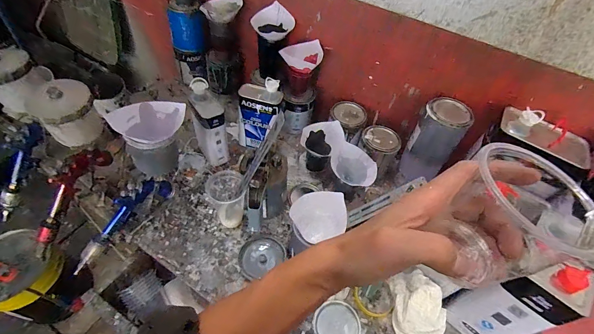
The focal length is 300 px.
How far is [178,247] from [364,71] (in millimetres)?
650

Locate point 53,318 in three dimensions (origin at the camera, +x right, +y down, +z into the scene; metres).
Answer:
(-0.978, 0.608, 1.213)

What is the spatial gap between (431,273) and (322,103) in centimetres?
55.2

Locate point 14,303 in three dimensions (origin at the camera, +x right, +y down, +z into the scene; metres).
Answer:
(-0.916, 0.442, 0.978)

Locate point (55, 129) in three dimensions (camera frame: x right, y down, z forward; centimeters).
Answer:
(-42.3, -6.7, 52.9)

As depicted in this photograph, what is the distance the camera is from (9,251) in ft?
3.534

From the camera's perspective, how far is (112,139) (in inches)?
27.29

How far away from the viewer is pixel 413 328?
615mm

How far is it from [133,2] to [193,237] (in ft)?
3.067

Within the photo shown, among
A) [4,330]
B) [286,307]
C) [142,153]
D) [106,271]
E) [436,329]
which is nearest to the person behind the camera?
[286,307]

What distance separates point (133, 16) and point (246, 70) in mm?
532

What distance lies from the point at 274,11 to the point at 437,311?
828 millimetres

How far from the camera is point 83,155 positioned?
0.645 meters

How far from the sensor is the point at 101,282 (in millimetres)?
686

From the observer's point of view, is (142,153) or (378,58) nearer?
(142,153)

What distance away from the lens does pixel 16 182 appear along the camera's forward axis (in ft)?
2.302

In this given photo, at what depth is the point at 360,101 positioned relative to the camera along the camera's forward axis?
884 mm

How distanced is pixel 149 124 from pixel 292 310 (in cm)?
50.6

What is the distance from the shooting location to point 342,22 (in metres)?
0.767

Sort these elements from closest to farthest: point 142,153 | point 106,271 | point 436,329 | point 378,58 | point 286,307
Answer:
point 286,307 < point 142,153 < point 436,329 < point 106,271 < point 378,58

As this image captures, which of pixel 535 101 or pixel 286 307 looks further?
pixel 535 101

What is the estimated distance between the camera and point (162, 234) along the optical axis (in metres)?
0.704

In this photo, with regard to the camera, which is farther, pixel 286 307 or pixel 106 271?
pixel 106 271
